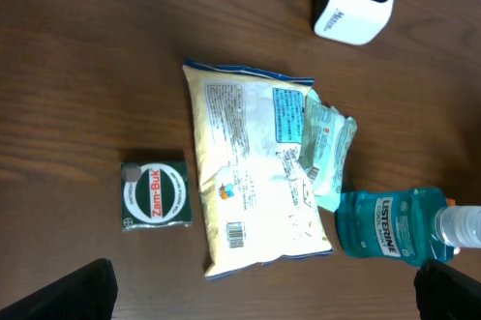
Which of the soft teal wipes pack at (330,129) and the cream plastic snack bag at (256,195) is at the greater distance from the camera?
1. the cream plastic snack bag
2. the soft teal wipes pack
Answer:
2
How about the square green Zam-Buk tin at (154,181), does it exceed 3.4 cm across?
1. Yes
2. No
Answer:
1
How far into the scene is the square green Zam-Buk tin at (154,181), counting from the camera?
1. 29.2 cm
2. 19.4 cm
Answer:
1
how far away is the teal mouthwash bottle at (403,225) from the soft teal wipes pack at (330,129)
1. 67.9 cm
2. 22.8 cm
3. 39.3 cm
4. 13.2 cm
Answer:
4
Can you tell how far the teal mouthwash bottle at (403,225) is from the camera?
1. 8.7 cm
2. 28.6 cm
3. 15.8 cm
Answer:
2
